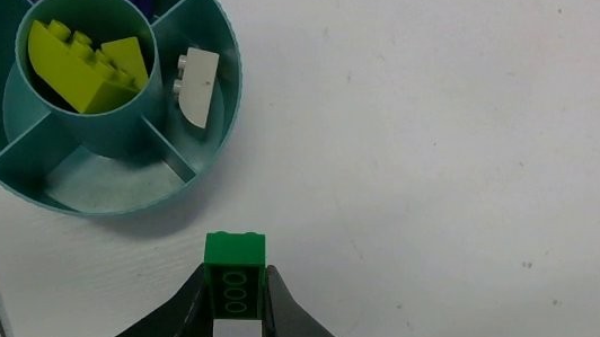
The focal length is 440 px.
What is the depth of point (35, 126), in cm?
21.8
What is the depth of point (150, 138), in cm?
25.6
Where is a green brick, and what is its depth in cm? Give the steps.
Location: (234, 260)
Endpoints: (205, 276), (264, 276)
Apparent size = 264 - 205 = 59 px
True size ≈ 1.7 cm
Distance = focal length · true size / apparent size = 440 · 1.7 / 59 = 12.7 cm
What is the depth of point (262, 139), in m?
0.333
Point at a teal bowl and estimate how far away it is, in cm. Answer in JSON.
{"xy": [118, 161], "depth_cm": 29.0}
